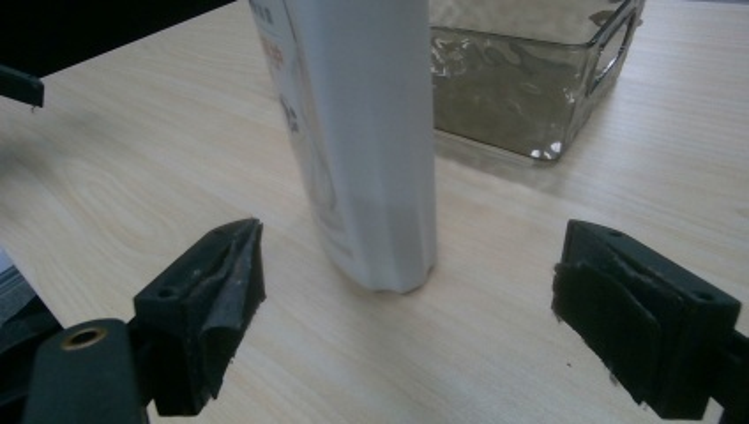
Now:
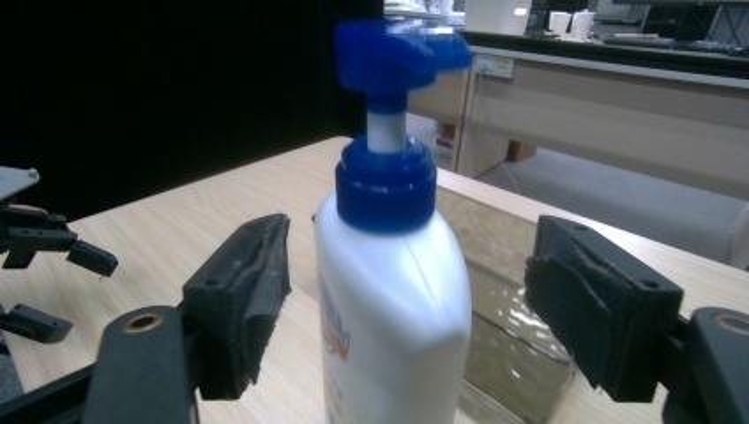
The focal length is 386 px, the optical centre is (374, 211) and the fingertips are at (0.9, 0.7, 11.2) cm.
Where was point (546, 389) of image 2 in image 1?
[558, 107]
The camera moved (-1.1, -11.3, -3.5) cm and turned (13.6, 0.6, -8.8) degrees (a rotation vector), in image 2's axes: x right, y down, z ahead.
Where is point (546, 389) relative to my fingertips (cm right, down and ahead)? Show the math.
In image 1: (558, 107)
Lens distortion: small
Corrected for the turn = (558, 107) rotated by (-13.6, -0.6, 8.8) degrees = (555, 229)
Disparity in y = 229 - 389 = -160 px
Pixels from centre = 229 - 211 = 18 px
Depth = (focal length × move down - pixels from centre × move ahead) / disparity = (386 × (-11.3) - 18 × (-3.5)) / (-160) = (-4361.8 - (-63)) / (-160) = -4298.8 / (-160) = 26.9 cm
Right of the camera ≈ 12.2 cm
Down from the camera ≈ 12.5 cm
Offset = (right, down, depth) - fingertips = (12.2, 12.5, 26.9) - (0.9, 0.7, 11.2) = (11.3, 11.8, 15.7) cm
Between the fingers? no
